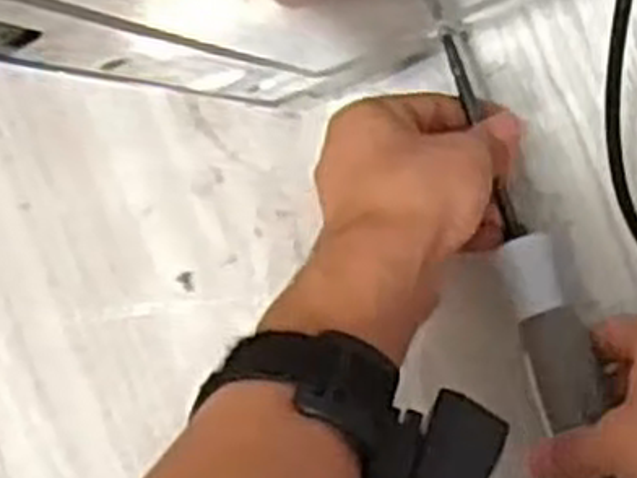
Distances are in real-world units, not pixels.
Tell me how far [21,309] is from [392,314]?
260 millimetres

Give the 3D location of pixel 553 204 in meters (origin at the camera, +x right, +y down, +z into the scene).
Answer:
(0.106, -0.016, 0.522)

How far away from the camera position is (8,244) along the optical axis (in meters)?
0.61

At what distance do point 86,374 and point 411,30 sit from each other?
231 millimetres

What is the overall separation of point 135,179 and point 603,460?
27.3cm

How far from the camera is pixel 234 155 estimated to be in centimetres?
57.2

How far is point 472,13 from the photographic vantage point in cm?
52.5

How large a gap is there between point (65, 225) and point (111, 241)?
0.082 feet

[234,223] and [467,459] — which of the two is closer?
[467,459]

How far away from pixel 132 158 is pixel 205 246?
5.5 cm

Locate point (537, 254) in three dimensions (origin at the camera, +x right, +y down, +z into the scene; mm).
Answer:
(92, 6, 490)

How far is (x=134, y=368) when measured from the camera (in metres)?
0.59

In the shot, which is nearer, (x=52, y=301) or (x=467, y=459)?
(x=467, y=459)

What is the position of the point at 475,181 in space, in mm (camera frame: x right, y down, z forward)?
(60, -22, 447)

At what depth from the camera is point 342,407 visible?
380 millimetres

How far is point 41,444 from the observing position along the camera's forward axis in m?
0.61

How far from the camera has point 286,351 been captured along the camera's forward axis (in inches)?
15.28

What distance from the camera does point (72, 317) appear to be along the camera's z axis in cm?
60.2

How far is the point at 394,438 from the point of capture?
1.304 feet

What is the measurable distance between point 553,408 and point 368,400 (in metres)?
0.11
